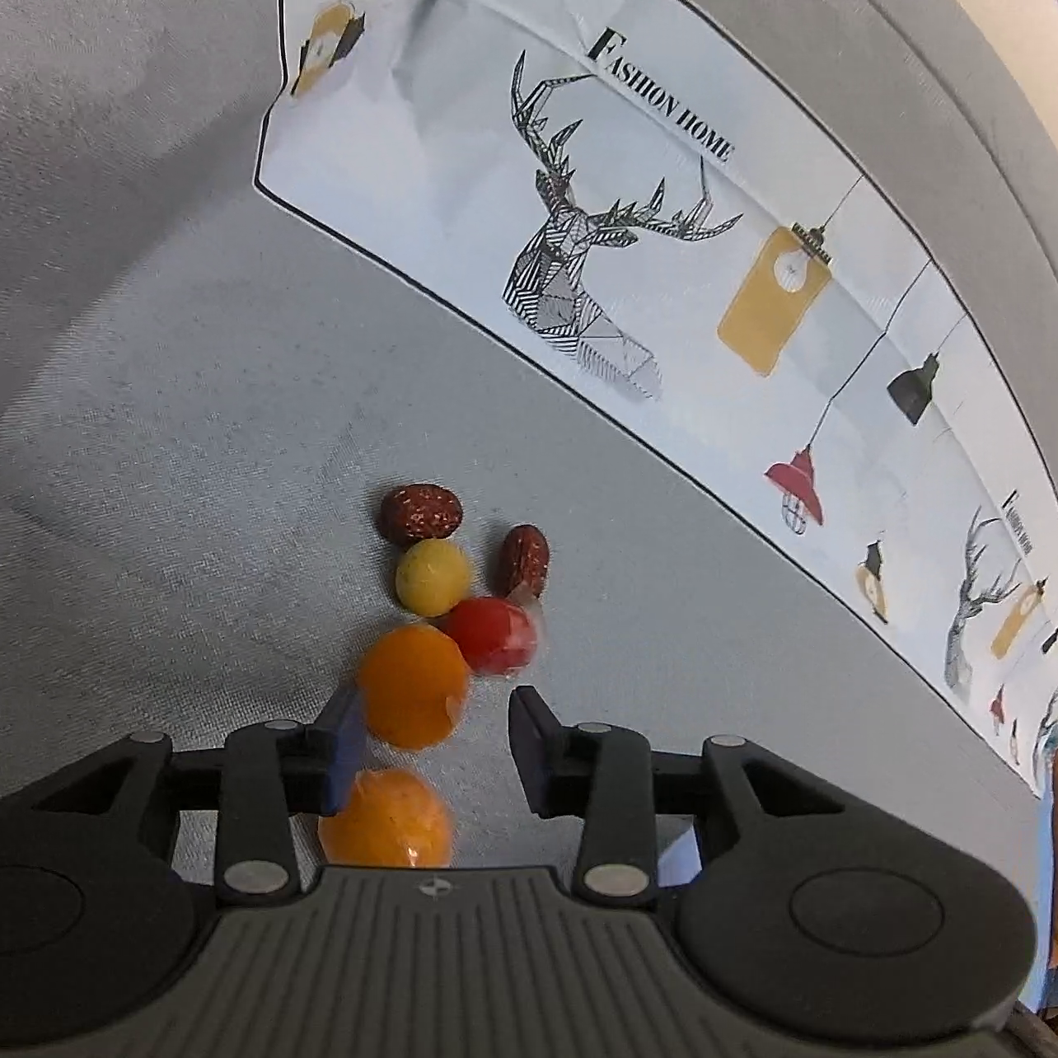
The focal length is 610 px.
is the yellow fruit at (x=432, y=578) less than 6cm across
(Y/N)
Y.
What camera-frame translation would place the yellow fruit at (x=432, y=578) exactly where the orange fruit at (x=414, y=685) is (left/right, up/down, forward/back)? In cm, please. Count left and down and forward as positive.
(+0.5, +3.1, -2.9)
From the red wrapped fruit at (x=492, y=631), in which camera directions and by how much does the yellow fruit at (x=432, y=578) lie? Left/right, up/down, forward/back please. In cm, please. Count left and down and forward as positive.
(+2.1, -1.8, +0.2)
